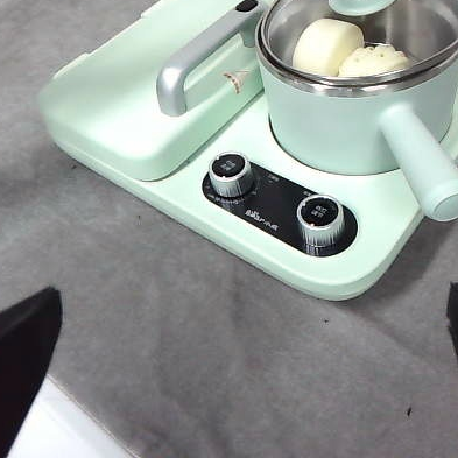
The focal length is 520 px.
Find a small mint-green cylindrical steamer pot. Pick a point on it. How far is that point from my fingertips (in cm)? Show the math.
Where the fingertips would meet: at (258, 302), depth: about 12.3 cm
Small mint-green cylindrical steamer pot: at (373, 125), depth: about 36.5 cm
Forward = object depth - fingertip depth = 36.5 - 12.3 = 24.2 cm
Right of the fingertips: about 8.2 cm
Down from the fingertips: about -6.5 cm
Total distance = sqrt(forward^2 + right^2 + down^2) = sqrt(24.2^2 + 8.2^2 + (-6.5)^2) = 26.4 cm
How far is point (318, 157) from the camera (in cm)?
40.8
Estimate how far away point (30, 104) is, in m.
0.629
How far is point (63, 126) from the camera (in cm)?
46.6
